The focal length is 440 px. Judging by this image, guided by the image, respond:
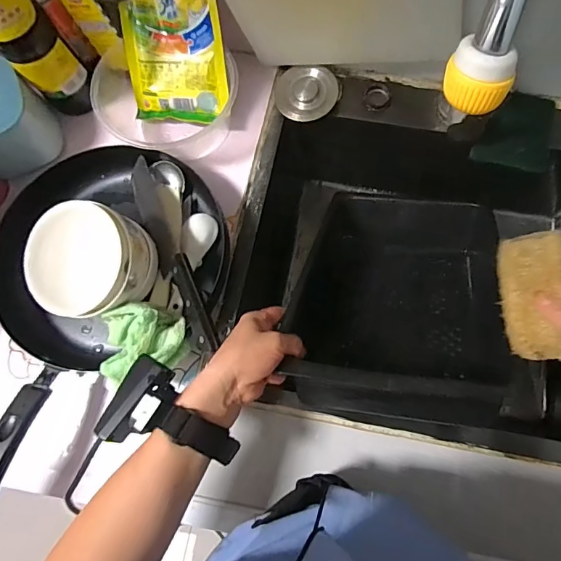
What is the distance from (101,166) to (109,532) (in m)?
0.431

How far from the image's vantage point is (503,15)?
0.243 m

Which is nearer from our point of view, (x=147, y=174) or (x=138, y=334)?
(x=138, y=334)

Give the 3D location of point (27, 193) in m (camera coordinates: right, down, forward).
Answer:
(-0.284, -0.104, 0.540)

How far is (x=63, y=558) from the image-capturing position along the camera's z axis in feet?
1.127

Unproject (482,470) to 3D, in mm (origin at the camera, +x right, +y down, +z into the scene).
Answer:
(213, 196, 441)

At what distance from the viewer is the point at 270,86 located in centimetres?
57.9

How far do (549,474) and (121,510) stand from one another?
388 mm

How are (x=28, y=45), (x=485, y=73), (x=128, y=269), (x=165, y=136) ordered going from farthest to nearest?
(x=165, y=136) → (x=28, y=45) → (x=128, y=269) → (x=485, y=73)

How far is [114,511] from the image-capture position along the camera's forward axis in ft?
1.163

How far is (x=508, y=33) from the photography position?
9.74 inches

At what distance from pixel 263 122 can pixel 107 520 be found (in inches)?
17.92

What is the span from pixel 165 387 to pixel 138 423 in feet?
0.110

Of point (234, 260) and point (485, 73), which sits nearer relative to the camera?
point (485, 73)

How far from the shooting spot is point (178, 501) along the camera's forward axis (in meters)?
0.374

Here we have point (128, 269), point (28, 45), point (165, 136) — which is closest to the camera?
point (128, 269)

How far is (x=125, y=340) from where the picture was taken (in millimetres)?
466

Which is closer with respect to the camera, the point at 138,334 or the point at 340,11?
the point at 138,334

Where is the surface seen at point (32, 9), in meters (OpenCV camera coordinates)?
(-0.253, -0.284, 0.476)

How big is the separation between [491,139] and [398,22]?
0.607 feet

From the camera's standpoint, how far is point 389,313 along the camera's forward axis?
55.3cm

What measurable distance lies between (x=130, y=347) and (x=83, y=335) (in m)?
0.112

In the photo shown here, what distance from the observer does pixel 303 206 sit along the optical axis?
0.719 meters
